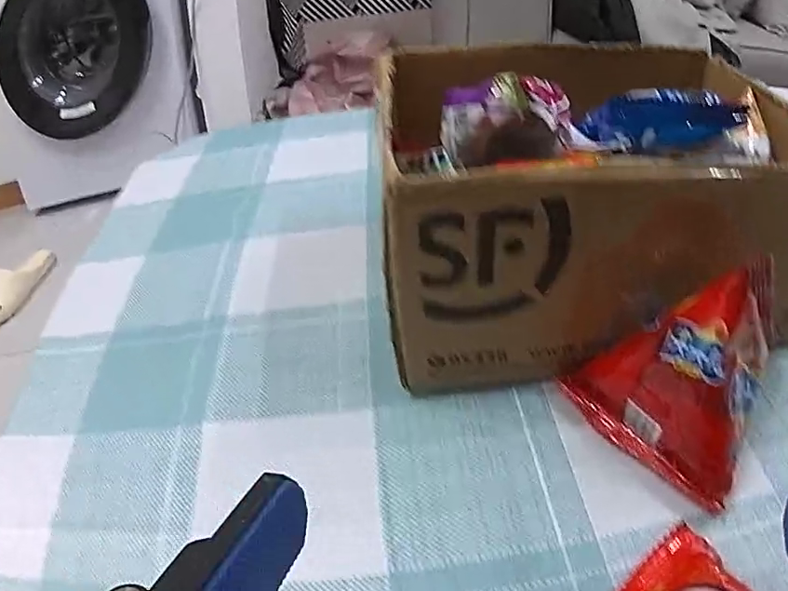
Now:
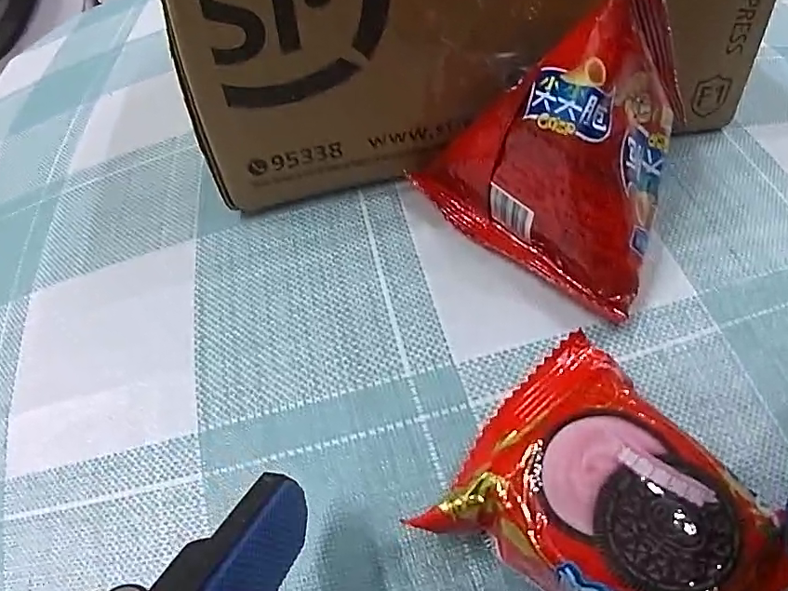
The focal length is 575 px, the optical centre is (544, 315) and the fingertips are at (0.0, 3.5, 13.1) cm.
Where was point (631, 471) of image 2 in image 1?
out of view
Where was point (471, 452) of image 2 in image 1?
out of view
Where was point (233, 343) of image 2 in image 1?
[415, 505]
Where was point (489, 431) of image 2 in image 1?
out of view
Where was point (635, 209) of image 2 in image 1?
[735, 428]
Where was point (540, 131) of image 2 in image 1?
[674, 370]
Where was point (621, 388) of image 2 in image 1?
[714, 567]
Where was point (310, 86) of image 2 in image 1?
[492, 309]
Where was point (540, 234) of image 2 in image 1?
[664, 443]
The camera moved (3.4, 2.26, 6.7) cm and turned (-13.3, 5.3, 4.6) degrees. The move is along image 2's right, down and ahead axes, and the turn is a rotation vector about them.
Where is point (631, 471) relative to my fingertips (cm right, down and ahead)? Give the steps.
In image 1: out of view, so can't triangulate
Estimated depth ~ 13.0 cm
Right of the camera = (x - centre x) * depth / focal length = (631 - 544) * 13.0 / 575 = 2.0 cm
Down from the camera = (y - centre y) * depth / focal length = (471 - 315) * 13.0 / 575 = 3.5 cm
Offset = (right, down, depth) - fingertips = (2.0, 3.5, 13.0) - (0.0, 3.5, 13.1) = (2.0, 0.0, -0.1) cm
Between the fingers? maybe
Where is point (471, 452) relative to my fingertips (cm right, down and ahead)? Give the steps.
In image 1: out of view, so can't triangulate
Estimated depth ~ 15.1 cm
Right of the camera = (x - centre x) * depth / focal length = (471 - 544) * 15.1 / 575 = -1.9 cm
Down from the camera = (y - centre y) * depth / focal length = (452 - 315) * 15.1 / 575 = 3.6 cm
Offset = (right, down, depth) - fingertips = (-1.9, 3.6, 15.1) - (0.0, 3.5, 13.1) = (-1.9, 0.1, 2.0) cm
Between the fingers? no
